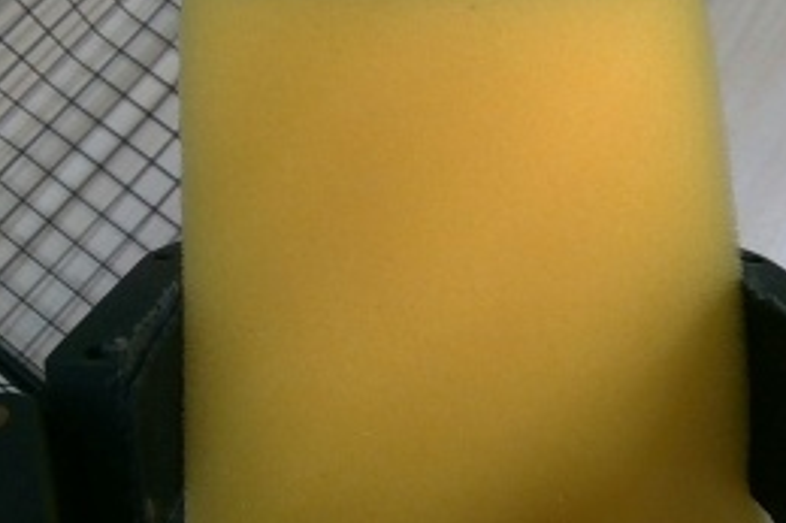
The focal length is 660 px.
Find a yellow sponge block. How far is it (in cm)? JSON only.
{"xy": [467, 370], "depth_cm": 7.5}
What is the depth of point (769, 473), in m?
0.075
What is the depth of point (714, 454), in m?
0.077
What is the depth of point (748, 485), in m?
0.078
